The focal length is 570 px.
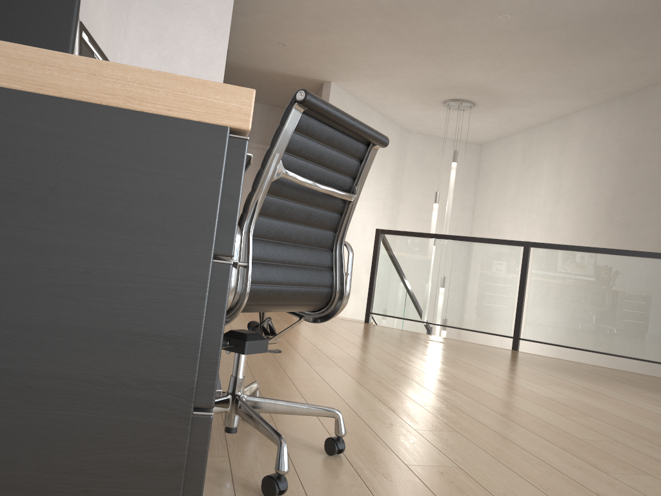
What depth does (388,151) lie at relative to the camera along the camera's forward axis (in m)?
8.16

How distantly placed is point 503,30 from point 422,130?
146 inches

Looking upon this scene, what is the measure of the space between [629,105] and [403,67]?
2358mm

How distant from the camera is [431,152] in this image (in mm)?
8753

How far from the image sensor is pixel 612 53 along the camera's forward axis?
16.4 feet

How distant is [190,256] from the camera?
56 cm

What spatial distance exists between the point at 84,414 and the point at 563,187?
6990 millimetres

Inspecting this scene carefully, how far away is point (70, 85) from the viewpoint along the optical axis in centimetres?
53

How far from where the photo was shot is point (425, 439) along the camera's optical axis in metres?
2.05

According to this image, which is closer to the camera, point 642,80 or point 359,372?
point 359,372

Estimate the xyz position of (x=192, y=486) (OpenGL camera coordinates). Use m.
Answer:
(-0.14, -0.24, -0.57)

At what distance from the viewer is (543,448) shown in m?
2.13

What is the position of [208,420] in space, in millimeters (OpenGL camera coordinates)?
(-122, -171, -570)

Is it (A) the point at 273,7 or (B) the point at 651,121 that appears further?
(B) the point at 651,121

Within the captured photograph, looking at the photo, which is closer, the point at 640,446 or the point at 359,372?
the point at 640,446

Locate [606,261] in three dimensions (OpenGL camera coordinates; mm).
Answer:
(2362, -113, -4900)

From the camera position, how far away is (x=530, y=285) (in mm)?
5207

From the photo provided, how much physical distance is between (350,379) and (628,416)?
1414mm

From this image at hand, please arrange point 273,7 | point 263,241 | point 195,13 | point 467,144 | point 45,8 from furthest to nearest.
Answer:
point 467,144
point 273,7
point 195,13
point 263,241
point 45,8

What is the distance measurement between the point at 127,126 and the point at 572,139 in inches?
275

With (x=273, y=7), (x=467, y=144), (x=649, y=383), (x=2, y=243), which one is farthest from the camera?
(x=467, y=144)

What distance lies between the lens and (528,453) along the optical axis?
2.04 metres

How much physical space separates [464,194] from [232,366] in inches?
262
